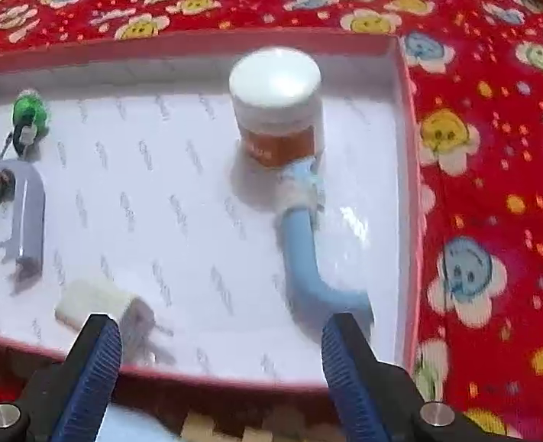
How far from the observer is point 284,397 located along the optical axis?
171 millimetres

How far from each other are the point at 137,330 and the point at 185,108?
0.13 meters

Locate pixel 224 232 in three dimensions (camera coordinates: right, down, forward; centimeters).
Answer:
(-2.1, 0.5, 21.0)

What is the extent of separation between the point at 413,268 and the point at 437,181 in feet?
0.22

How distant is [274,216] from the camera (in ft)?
0.70

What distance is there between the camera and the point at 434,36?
27.6 centimetres

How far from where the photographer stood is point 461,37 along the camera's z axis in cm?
26.8

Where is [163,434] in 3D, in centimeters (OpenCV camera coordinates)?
(-3.8, 7.9, 15.8)

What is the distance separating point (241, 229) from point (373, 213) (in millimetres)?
60

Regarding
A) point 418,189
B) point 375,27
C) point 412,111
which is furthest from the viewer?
point 375,27

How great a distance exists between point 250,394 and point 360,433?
0.306 feet

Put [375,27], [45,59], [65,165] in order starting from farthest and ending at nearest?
[375,27]
[45,59]
[65,165]

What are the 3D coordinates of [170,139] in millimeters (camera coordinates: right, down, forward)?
(-53, -43, 244)

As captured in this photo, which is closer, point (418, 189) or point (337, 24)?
point (418, 189)

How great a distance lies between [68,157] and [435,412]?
0.764 ft

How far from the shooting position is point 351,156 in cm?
22.6

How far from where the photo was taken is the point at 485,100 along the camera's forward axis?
0.24 m

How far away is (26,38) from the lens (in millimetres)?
328

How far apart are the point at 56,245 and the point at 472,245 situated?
195mm

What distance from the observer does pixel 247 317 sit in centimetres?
18.8

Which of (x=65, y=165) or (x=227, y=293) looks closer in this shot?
(x=227, y=293)

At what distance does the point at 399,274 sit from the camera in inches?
7.52

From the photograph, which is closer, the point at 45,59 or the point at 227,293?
the point at 227,293
